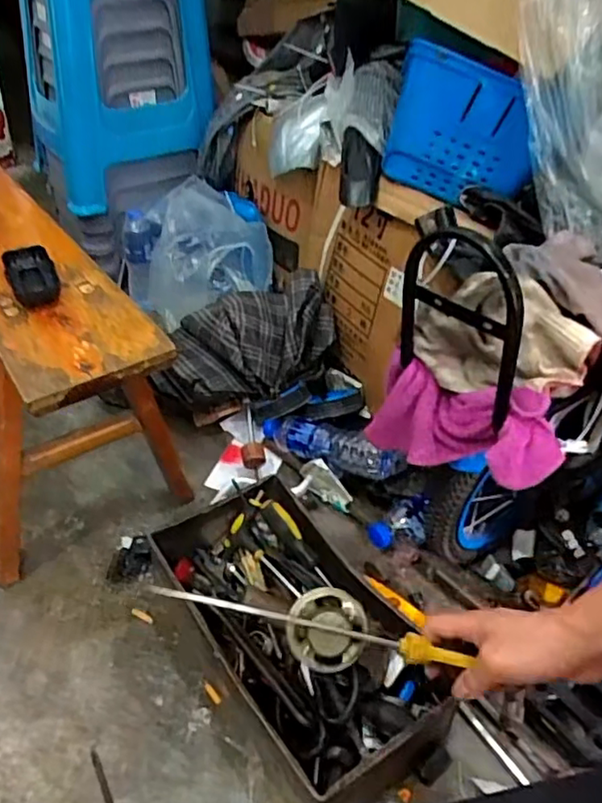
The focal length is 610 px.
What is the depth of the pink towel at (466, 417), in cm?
64.5
